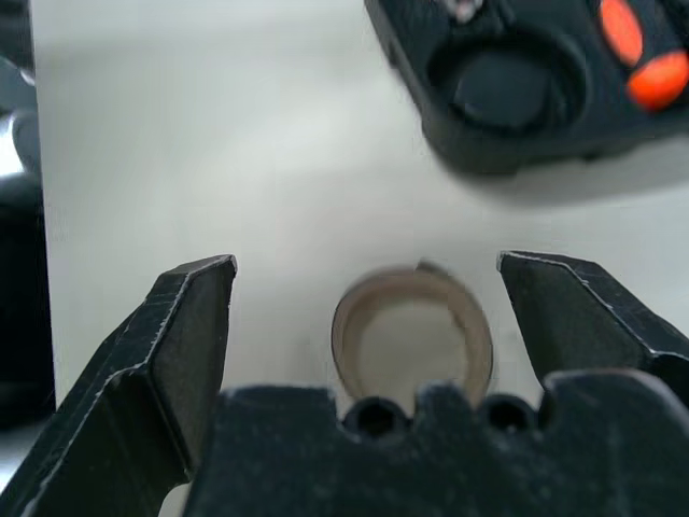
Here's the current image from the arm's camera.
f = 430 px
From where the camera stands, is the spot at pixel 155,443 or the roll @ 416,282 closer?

The spot at pixel 155,443 sits closer.

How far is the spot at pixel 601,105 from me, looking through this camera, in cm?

I'd estimate 15.1 cm.

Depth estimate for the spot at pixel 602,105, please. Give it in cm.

About 15.1 cm from the camera.

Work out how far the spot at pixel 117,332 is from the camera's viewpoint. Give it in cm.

About 6.4 cm from the camera.

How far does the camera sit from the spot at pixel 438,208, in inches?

About 6.1 in from the camera.

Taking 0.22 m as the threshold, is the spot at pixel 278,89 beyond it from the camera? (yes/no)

No

